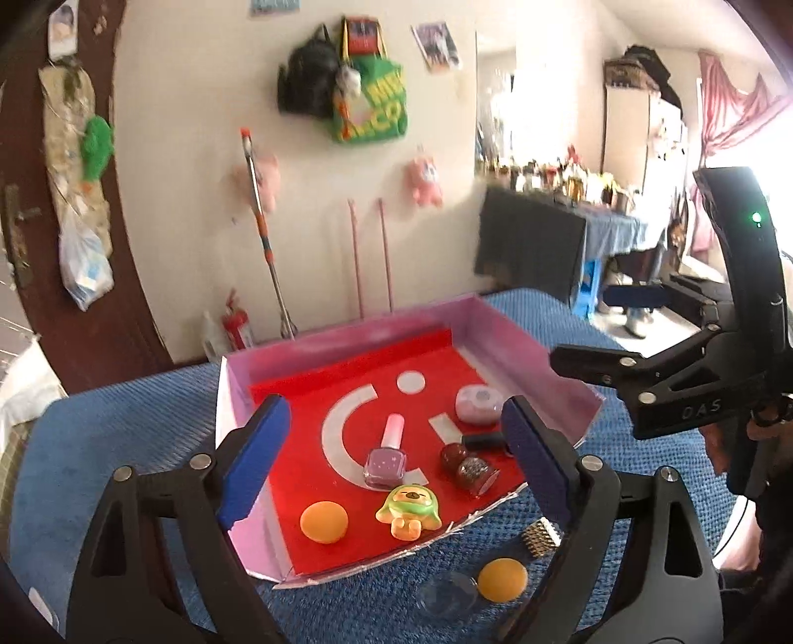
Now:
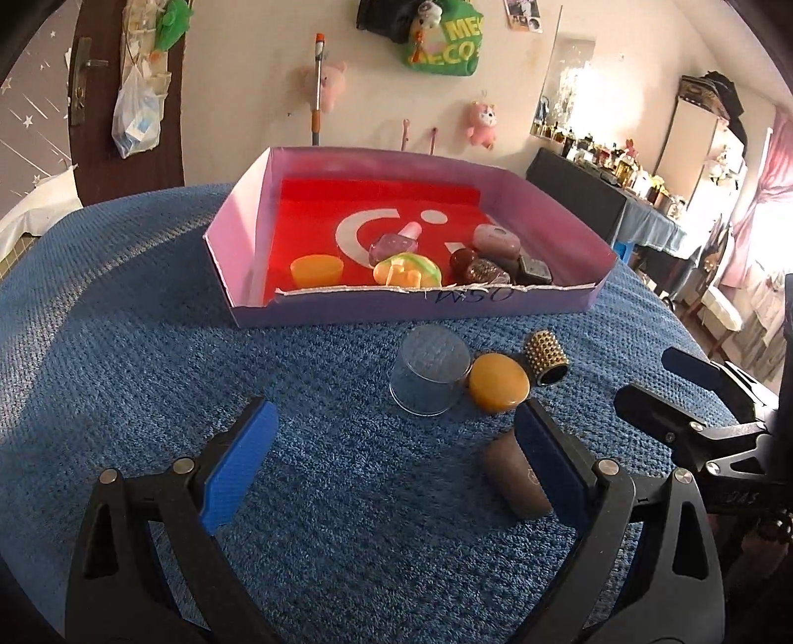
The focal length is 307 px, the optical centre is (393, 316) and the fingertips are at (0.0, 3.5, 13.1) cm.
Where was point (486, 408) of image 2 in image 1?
[496, 601]
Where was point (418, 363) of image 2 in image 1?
[432, 608]
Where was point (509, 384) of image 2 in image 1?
[510, 583]
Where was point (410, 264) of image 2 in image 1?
[408, 515]
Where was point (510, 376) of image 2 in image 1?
[512, 576]
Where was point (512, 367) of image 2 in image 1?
[512, 567]
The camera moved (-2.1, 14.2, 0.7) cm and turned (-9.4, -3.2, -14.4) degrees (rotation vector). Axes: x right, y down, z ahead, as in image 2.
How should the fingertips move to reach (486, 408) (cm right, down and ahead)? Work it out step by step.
Match in image 1: (496, 601)
Lens distortion: too large to triangulate
Depth ≈ 15.8 cm
Right of the camera ≈ 5.1 cm
Down from the camera ≈ 5.1 cm
Offset = (right, down, depth) - fingertips = (5.1, 5.1, 15.8) - (0.0, 3.5, 13.1) = (5.1, 1.6, 2.7) cm
Between the fingers? no
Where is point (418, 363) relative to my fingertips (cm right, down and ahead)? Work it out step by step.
Match in image 1: (432, 608)
Lens distortion: too large to triangulate
Depth ≈ 14.7 cm
Right of the camera = (x - centre x) · depth / focal length = (418 - 393) · 14.7 / 307 = 1.2 cm
Down from the camera = (y - centre y) · depth / focal length = (363 - 316) · 14.7 / 307 = 2.3 cm
Offset = (right, down, depth) - fingertips = (1.2, 2.3, 14.7) - (0.0, 3.5, 13.1) = (1.2, -1.2, 1.6) cm
Between the fingers? no
